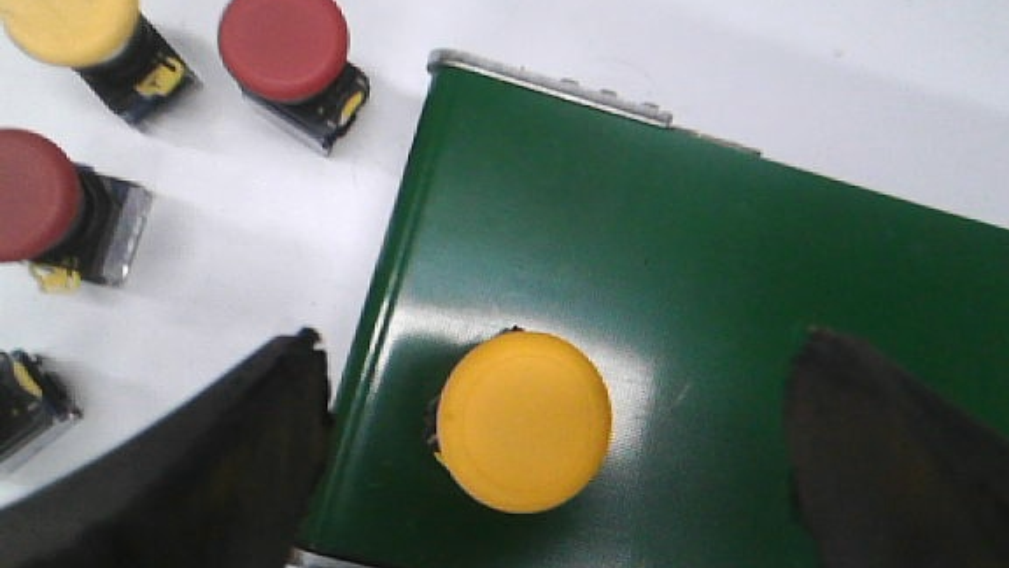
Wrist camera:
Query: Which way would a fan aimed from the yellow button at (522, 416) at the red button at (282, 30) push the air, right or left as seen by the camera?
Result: Left.
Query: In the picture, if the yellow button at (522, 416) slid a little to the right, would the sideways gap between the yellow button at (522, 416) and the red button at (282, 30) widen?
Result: Yes.
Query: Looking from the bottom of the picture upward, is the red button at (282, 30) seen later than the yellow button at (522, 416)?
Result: Yes.
